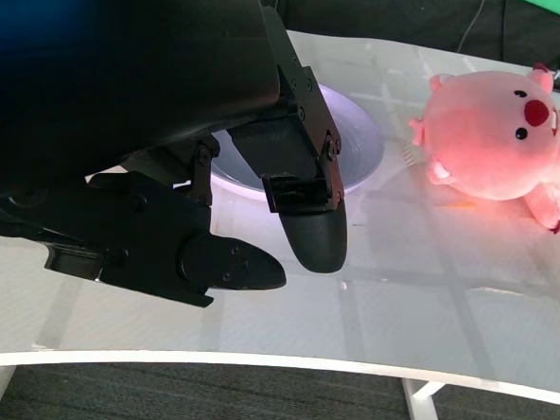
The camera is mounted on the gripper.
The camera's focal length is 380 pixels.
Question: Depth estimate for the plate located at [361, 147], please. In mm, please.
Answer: Maybe 367 millimetres.

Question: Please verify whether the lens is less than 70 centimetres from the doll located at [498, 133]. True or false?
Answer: True

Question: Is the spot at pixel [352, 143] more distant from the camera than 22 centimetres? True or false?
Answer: True

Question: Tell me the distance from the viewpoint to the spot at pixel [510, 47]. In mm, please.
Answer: Looks like 1075 millimetres.

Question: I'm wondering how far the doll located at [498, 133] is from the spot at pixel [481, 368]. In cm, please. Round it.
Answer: Straight line: 19 centimetres.

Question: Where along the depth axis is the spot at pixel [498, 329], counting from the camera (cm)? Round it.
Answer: Somewhere near 27 centimetres.

